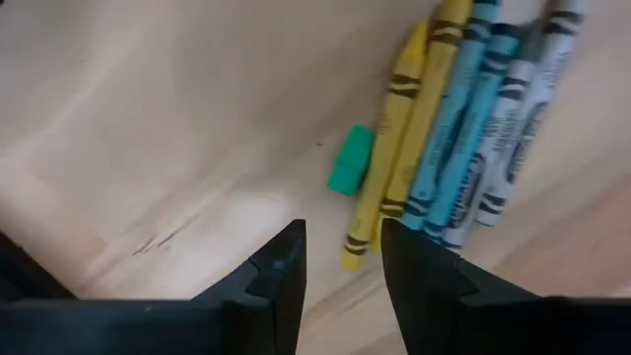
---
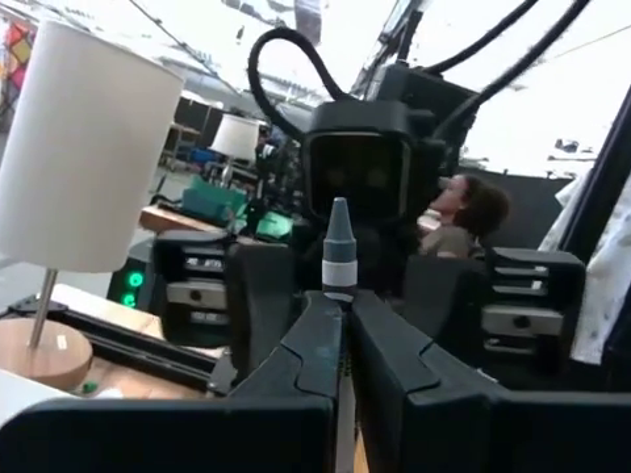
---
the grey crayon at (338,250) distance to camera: 10.4cm
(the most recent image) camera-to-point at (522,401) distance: 3.6cm
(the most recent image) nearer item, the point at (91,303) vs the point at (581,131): the point at (91,303)
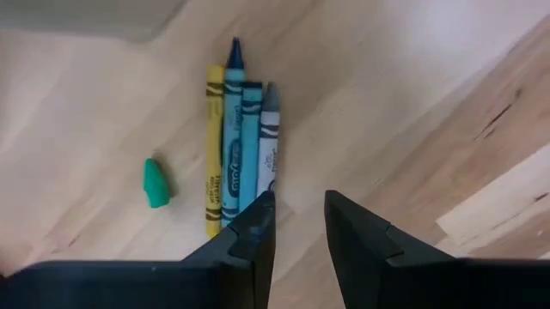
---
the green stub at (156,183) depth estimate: 13.3cm
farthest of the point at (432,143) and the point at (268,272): the point at (432,143)
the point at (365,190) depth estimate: 12.7cm
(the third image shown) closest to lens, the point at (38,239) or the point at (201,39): the point at (201,39)
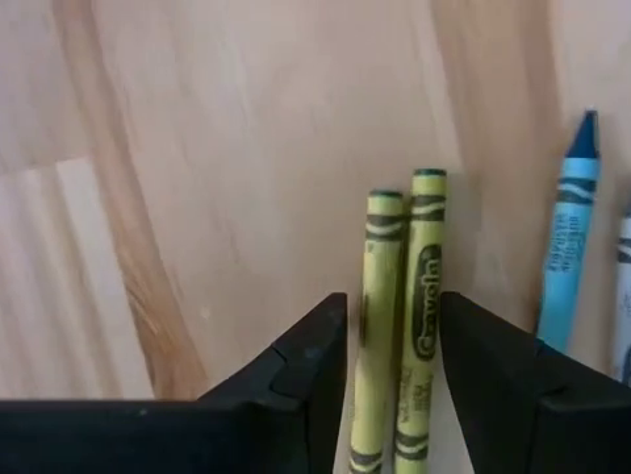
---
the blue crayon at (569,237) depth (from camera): 9.9cm
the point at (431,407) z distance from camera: 11.3cm
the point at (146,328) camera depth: 11.7cm
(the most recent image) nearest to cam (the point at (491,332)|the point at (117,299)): the point at (491,332)
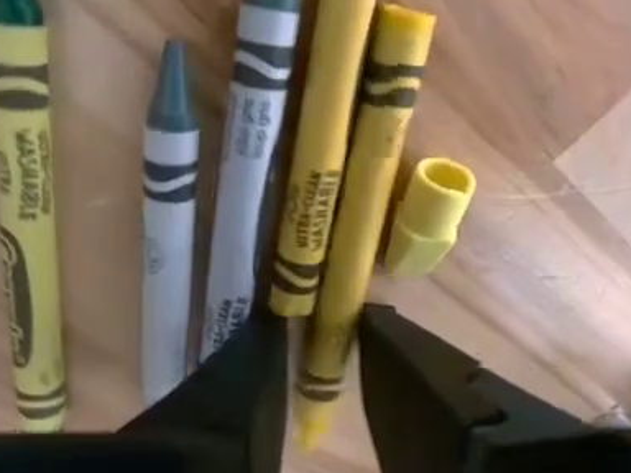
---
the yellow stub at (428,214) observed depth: 9.1cm
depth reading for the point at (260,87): 7.6cm
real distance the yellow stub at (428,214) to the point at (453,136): 1.5cm
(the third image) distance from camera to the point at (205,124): 12.6cm
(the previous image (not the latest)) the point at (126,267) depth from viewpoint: 11.6cm
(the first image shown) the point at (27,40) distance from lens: 11.1cm
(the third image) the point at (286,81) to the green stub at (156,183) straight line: 7.7cm
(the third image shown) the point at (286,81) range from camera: 11.9cm
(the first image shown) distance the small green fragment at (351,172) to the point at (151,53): 8.1cm
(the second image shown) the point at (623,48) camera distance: 348.1cm
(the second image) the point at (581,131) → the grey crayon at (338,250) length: 495.3cm
